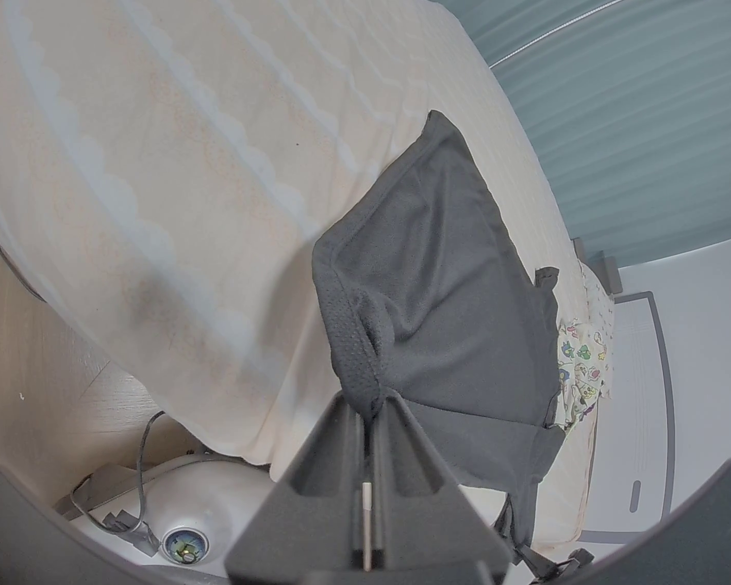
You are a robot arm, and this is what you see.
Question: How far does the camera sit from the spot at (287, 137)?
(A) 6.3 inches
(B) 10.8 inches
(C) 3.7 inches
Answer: (A) 6.3 inches

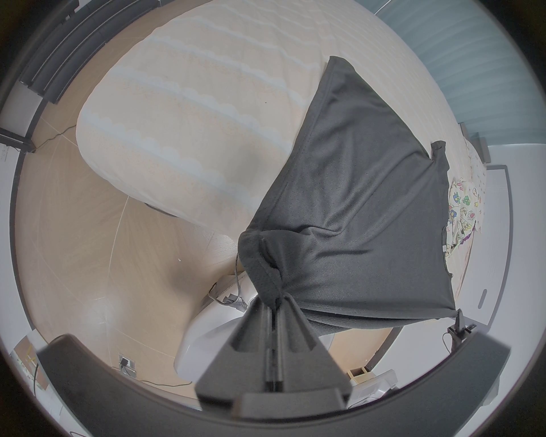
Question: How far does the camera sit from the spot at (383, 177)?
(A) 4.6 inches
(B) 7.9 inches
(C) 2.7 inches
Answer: (B) 7.9 inches

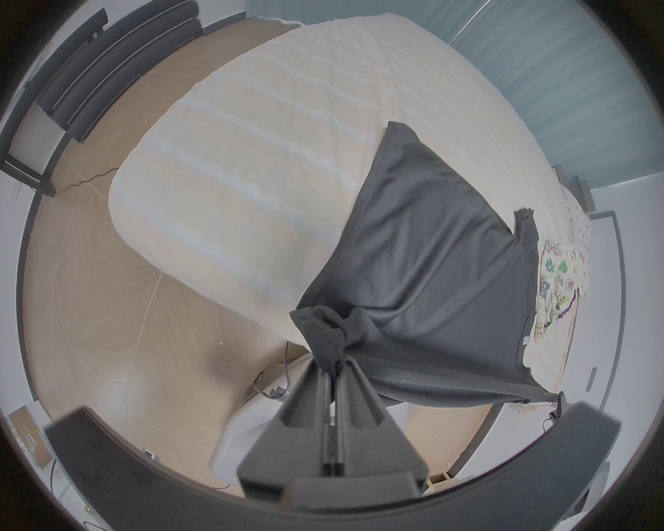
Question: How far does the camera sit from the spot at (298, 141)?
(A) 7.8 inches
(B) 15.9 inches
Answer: (A) 7.8 inches

